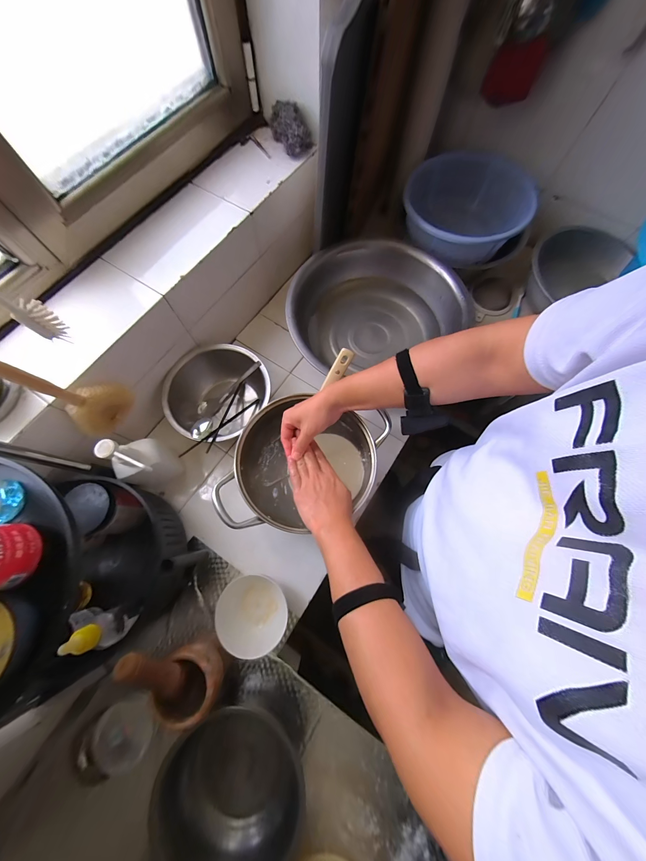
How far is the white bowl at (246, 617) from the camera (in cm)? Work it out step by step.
Opposite edges: (251, 575), (251, 660)
Physical span ~ 15.6 cm
Apparent span = 660 - 575 = 85 px
Focal length ~ 280 px
Distance = focal length * physical span / apparent span = 280 * 15.6 / 85 = 51.4 cm
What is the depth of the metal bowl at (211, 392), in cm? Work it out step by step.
Opposite edges: (161, 393), (270, 393)
Physical span ~ 24.4 cm
Apparent span = 270 - 161 = 109 px
Distance = focal length * physical span / apparent span = 280 * 24.4 / 109 = 62.7 cm
